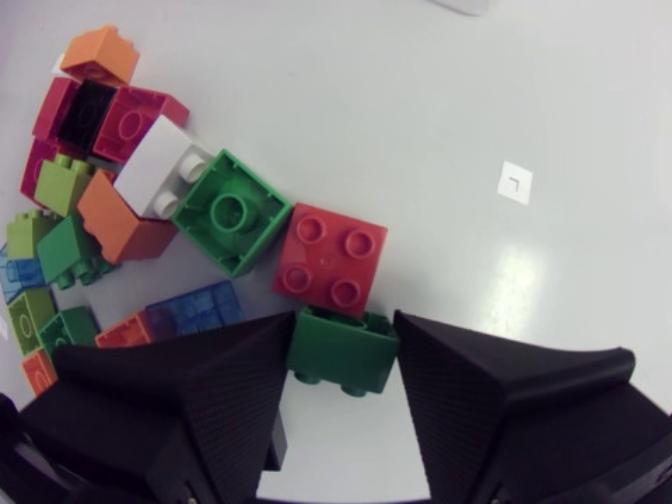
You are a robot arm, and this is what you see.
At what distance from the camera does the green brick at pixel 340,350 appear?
115 mm
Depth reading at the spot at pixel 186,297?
102 mm
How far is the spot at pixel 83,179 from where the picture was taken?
99 mm
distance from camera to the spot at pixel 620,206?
115 mm
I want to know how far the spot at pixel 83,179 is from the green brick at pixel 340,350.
126 mm
